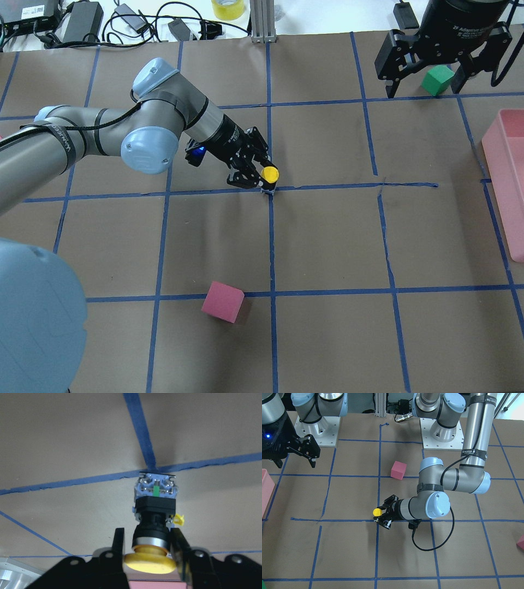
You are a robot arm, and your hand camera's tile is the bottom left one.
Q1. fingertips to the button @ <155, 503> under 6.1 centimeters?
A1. Yes

